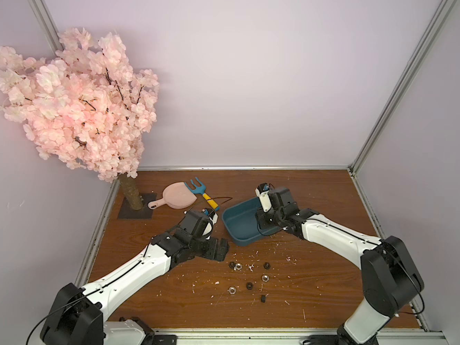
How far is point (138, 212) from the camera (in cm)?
107.3
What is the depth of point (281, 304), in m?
0.833
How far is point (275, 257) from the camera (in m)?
0.945
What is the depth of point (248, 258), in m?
0.940
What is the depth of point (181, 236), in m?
0.644
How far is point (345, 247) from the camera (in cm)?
53.4
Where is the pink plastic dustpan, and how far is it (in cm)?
(176, 195), 113.5 cm
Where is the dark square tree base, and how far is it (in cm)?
(146, 212), 107.3 cm
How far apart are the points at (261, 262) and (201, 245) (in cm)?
32.3
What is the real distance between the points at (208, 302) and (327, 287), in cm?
41.5
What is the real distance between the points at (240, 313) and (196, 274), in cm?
19.8
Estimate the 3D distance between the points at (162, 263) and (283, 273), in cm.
51.6
